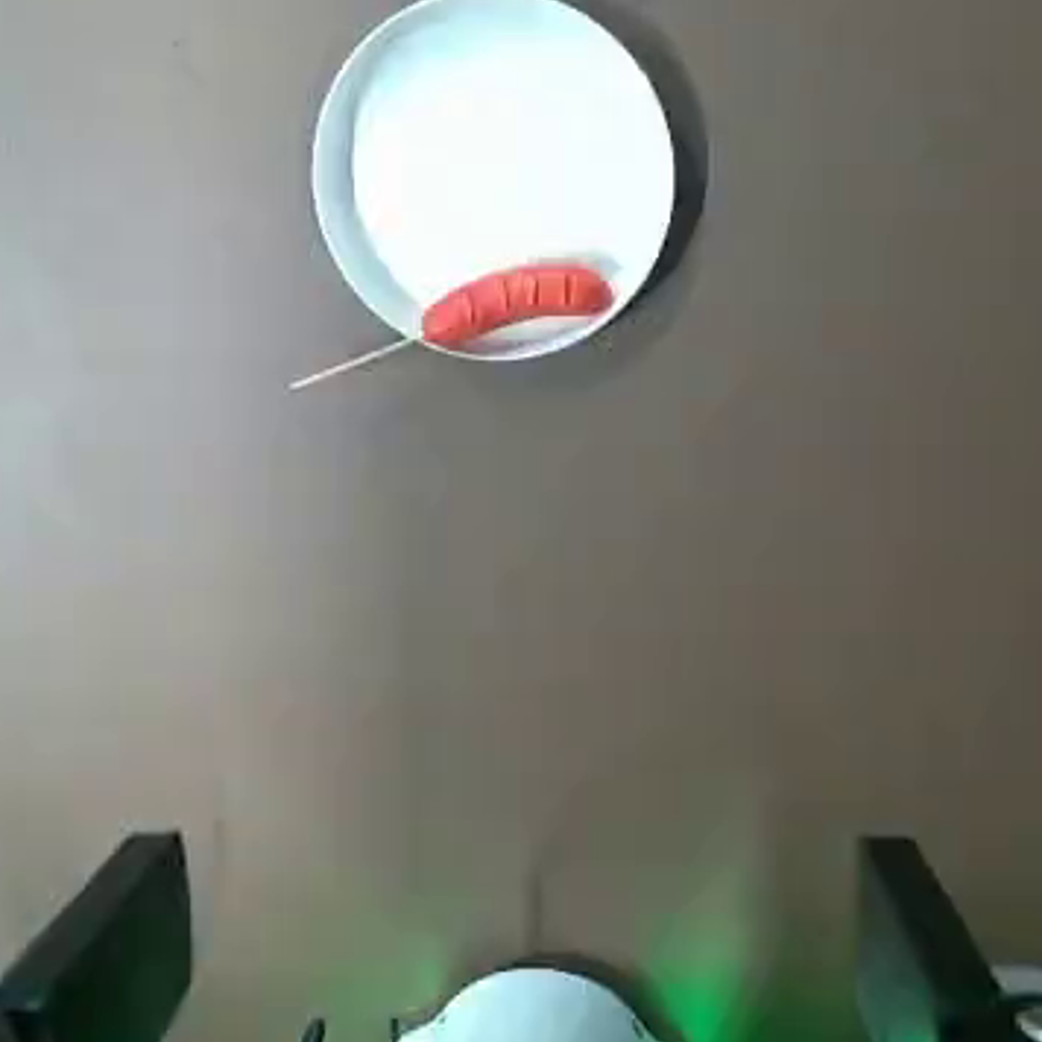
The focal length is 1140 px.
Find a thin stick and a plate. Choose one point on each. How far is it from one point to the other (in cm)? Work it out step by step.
Thin stick: at (390, 349), depth: about 61.8 cm
Plate: at (493, 136), depth: about 58.4 cm
Offset across the image: about 12.2 cm
Depth offset = 61.8 - 58.4 = 3.4 cm
Distance = sqrt(offset across the image^2 + depth offset^2) = sqrt(12.2^2 + 3.4^2) = 12.7 cm
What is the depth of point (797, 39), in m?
0.564
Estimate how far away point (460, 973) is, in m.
0.723
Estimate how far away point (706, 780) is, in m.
0.675
